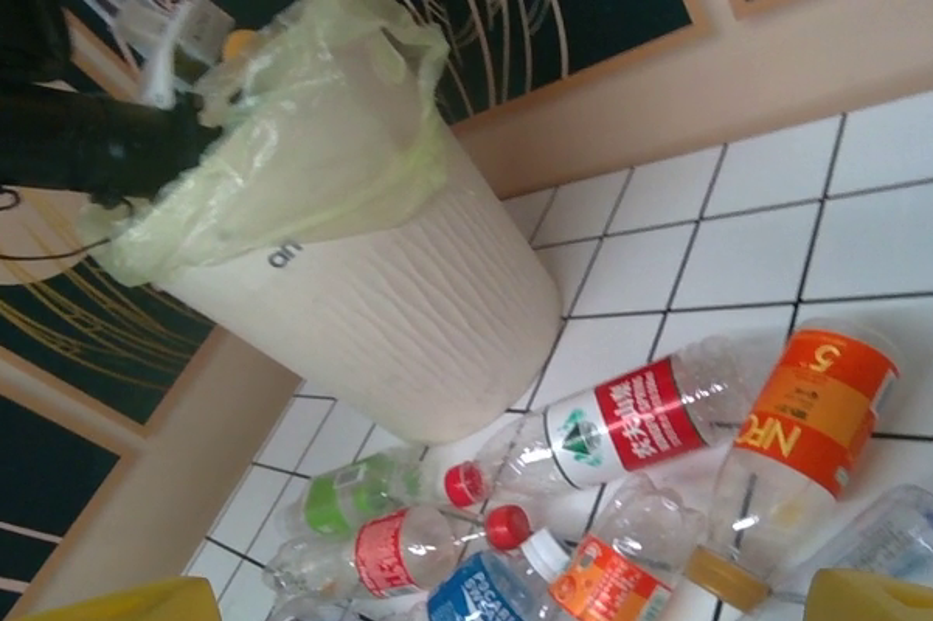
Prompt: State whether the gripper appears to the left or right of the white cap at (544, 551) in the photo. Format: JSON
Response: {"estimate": "left"}

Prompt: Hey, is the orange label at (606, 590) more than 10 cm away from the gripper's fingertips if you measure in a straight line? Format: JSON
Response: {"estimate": true}

